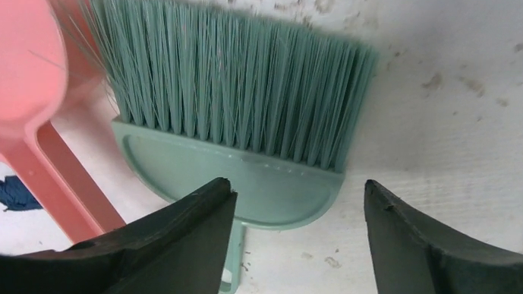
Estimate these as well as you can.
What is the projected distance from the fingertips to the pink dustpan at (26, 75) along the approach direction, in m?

Approximately 0.053 meters.

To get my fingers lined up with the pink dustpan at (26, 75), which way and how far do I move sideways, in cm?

14.2 centimeters left.

